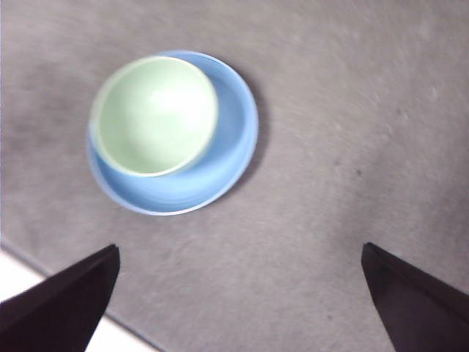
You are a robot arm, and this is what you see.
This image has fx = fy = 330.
Input: How far from the tips of my gripper is the bowl near x=155, y=116?
Output: 306 mm
Input: If the gripper moves 120 mm in the direction it points, is it still short of the plate near x=234, y=140, or not? Yes or no?
Output: yes
Input: How far must I translate sideways so my jaws align with the plate near x=234, y=140?
Output: left: 7 mm
